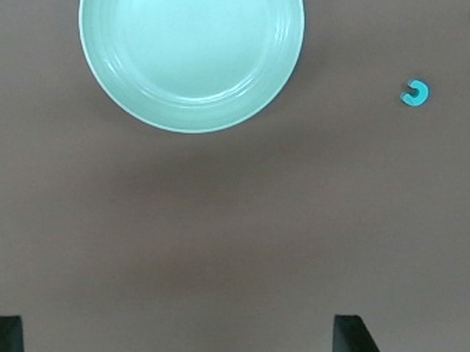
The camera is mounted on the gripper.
(1) From this vantage point, how far off is the green plate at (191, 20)?
(A) 19.5 in (B) 57.2 in (C) 33.4 in
Solution: A
(2) Give the vertical distance between the gripper's pointing direction and the green plate in the hand-mounted camera view.
(A) up by 5.0 in (B) down by 5.0 in
Solution: A
